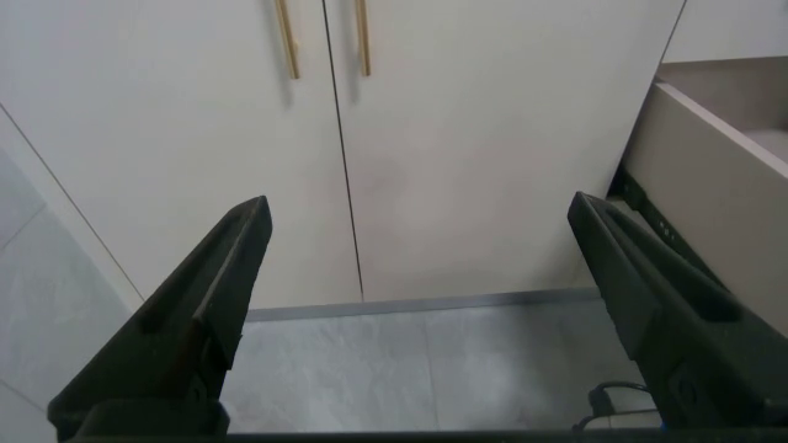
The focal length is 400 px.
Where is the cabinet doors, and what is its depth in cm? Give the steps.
Pixel: (333, 135)
Edges: (38, 155), (341, 155)
Size in pixels = 341 − 38 = 303 px
Physical size ≈ 37.8 cm
Depth = focal length × physical size ÷ size in pixels = 400 × 37.8 ÷ 303 = 49.9 cm
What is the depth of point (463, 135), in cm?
53.4
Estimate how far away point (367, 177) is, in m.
0.568
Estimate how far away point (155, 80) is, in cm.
45.1
